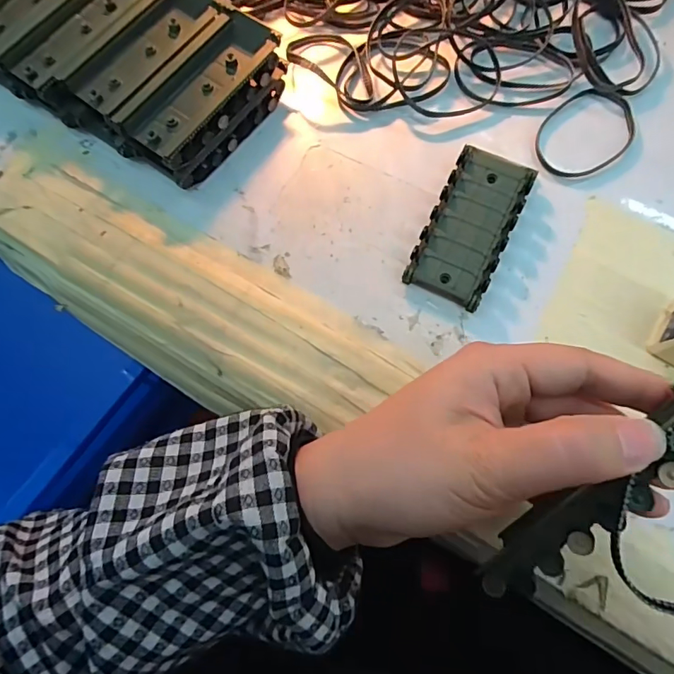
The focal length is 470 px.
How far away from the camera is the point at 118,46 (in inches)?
10.95

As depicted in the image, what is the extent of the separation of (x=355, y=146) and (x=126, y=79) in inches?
5.48

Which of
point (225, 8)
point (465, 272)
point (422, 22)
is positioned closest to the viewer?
point (465, 272)

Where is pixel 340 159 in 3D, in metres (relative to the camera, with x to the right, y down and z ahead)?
(0.002, -0.107, 0.280)

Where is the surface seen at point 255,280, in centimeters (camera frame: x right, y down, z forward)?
(-4.4, -3.1, 25.7)

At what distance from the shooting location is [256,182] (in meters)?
0.28

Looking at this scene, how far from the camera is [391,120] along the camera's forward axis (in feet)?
0.93

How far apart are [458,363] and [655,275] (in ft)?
0.49

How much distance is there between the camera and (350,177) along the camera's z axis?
0.28 metres

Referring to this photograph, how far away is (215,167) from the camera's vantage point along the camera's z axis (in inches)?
11.03

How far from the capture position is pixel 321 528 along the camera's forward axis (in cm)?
17.5

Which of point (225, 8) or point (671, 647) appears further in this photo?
point (225, 8)

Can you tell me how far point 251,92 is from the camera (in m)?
0.27

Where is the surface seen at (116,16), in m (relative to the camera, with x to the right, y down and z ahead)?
(-0.135, -0.196, 0.284)

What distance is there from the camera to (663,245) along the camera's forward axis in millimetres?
256

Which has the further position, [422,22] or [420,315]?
[422,22]

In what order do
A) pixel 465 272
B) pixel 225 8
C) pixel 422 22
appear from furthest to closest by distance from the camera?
1. pixel 422 22
2. pixel 225 8
3. pixel 465 272

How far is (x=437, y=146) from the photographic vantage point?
277mm

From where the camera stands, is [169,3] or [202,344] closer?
[202,344]

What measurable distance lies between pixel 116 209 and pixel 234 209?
6.7 cm

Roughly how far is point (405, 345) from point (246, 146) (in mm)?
156

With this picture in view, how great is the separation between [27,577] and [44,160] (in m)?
0.23

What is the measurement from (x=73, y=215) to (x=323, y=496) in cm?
21.9
